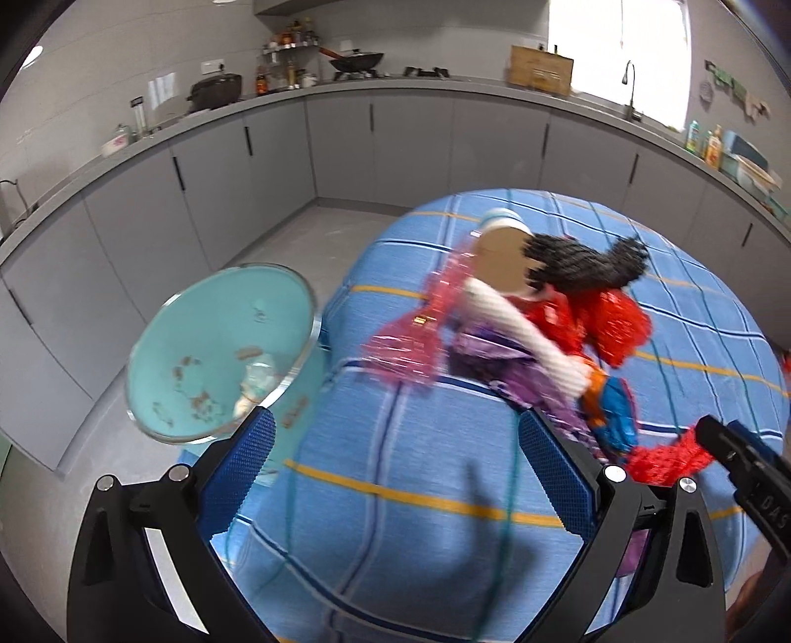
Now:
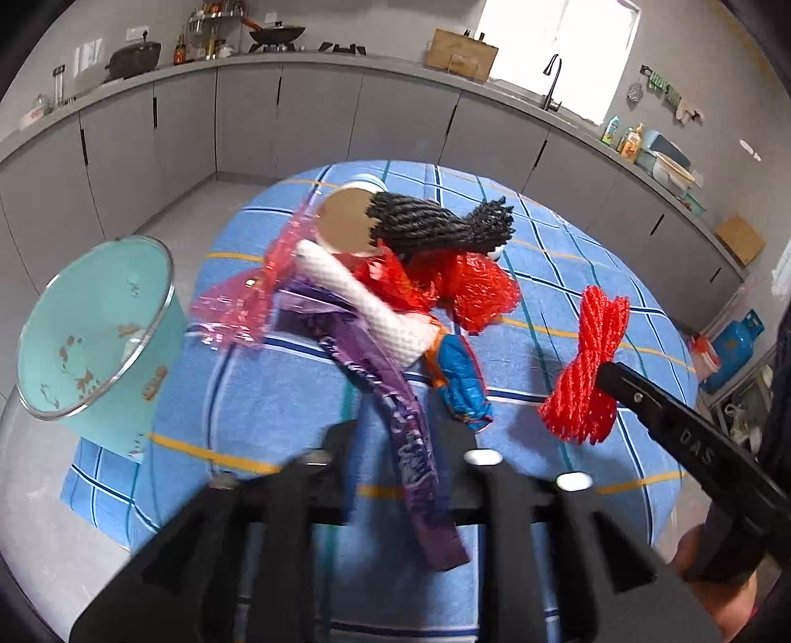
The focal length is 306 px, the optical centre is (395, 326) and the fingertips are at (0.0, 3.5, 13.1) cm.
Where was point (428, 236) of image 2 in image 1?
[584, 278]
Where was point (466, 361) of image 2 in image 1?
[625, 402]
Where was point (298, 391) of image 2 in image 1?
[471, 429]
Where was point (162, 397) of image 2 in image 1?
[319, 430]
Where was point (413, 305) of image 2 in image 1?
[574, 346]
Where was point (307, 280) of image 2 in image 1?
[488, 325]
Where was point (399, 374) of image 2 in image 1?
[573, 415]
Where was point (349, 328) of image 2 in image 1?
[528, 371]
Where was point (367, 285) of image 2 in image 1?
[541, 329]
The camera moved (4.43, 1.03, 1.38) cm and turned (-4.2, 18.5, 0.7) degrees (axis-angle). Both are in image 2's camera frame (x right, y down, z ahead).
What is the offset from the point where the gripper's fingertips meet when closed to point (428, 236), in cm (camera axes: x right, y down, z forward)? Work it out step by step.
Match in image 1: (584, 278)
Lens distortion: too large to triangulate
Estimated depth ≈ 19.4 cm
Right of the camera ≈ 2.2 cm
Down from the camera ≈ -5.9 cm
Offset = (right, down, depth) − fingertips = (2.2, -5.9, 19.4) − (0.0, 3.5, 13.1) = (2.2, -9.4, 6.3) cm
If I closed now, would that point be between the fingertips? no
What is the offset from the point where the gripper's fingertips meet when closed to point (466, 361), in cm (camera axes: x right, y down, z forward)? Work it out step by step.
Match in image 1: (625, 402)
Lens distortion: too large to triangulate
Estimated depth ≈ 17.7 cm
Right of the camera = (x − centre x) × depth ÷ focal length = (466 − 395) × 17.7 ÷ 306 = 4.1 cm
Down from the camera = (y − centre y) × depth ÷ focal length = (361 − 326) × 17.7 ÷ 306 = 2.0 cm
Offset = (right, down, depth) − fingertips = (4.1, 2.0, 17.7) − (0.0, 3.5, 13.1) = (4.1, -1.5, 4.6) cm
If I closed now, would that point be between the fingertips? no
